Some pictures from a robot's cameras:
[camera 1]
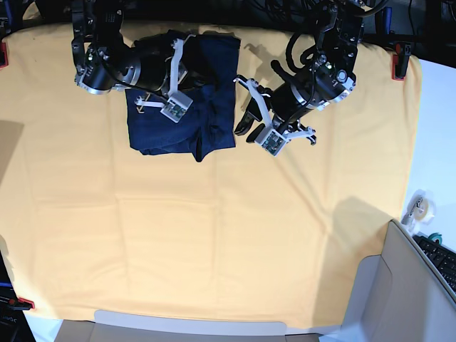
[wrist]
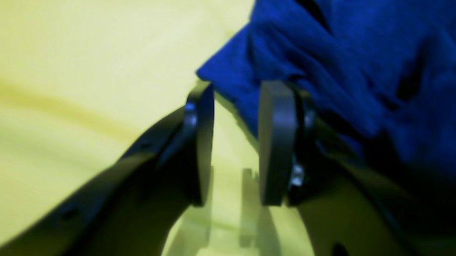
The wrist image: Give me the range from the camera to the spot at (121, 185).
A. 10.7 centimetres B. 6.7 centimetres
B.
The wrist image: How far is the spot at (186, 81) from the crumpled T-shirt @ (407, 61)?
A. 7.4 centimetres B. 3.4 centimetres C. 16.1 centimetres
C.
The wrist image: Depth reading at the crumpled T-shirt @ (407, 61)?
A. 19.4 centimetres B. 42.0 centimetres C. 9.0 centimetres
A.
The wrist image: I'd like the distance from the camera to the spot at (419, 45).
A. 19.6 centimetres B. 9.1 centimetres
A.
